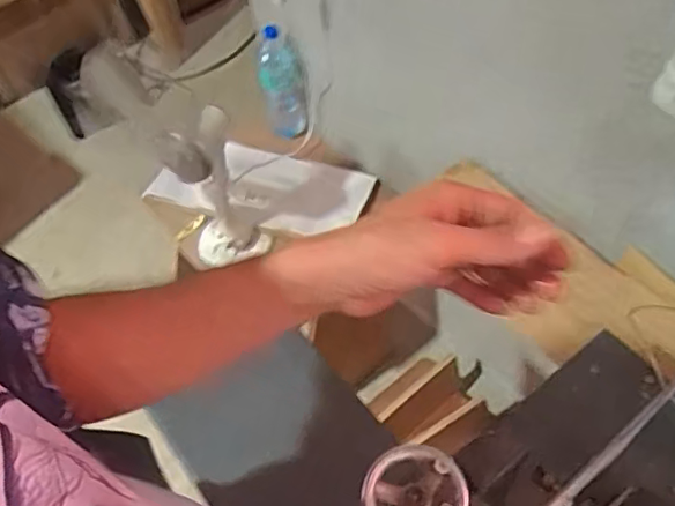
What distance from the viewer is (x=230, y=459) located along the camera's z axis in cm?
72.2

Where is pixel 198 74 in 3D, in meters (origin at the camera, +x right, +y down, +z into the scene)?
(-0.440, -0.565, 2.074)

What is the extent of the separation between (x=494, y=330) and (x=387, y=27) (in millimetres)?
733

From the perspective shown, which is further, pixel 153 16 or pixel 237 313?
pixel 153 16

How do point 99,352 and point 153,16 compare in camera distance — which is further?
point 153,16

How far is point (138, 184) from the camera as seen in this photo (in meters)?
2.01

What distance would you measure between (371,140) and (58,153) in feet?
3.86

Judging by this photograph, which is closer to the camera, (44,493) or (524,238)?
(44,493)

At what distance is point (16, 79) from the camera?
213.2 cm

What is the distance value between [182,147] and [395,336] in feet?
2.44

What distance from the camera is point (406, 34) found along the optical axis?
116.6 cm

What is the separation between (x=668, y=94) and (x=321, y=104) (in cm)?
91.3

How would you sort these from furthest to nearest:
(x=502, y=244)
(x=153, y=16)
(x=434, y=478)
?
(x=153, y=16)
(x=434, y=478)
(x=502, y=244)

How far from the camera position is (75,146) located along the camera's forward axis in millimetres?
2052

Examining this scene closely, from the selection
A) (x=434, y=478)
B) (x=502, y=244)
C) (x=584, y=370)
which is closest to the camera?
(x=502, y=244)

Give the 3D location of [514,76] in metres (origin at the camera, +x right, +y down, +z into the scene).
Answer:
(0.292, -0.290, 1.080)

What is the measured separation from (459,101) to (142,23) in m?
1.35

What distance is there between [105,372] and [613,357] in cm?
57.0

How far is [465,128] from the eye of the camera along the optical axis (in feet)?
4.10

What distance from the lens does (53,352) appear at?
0.41 meters

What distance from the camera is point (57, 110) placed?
6.927ft

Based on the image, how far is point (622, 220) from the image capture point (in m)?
0.93

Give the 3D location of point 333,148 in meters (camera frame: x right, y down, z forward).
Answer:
(-0.009, -0.238, 1.490)
